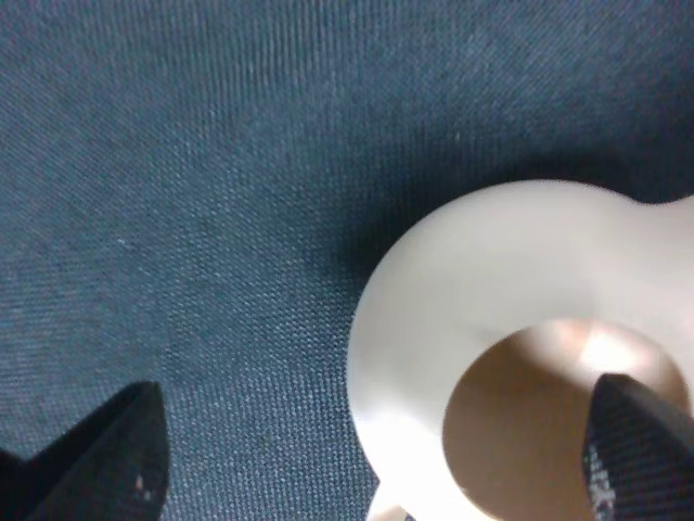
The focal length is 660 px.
Question: Give me the range from the camera to pixel (76, 331).
Answer: Approx. 18.9 cm.

Question: Give me the range from the camera to pixel (517, 21).
Answer: Approx. 16.2 cm.

Question: Give me the range from the camera to pixel (248, 316).
Answer: Approx. 18.6 cm.

Question: Give me the range from the camera to pixel (393, 494).
Answer: Approx. 14.6 cm.

Question: Give me the range from the camera to pixel (370, 156).
Answer: Approx. 17.3 cm.

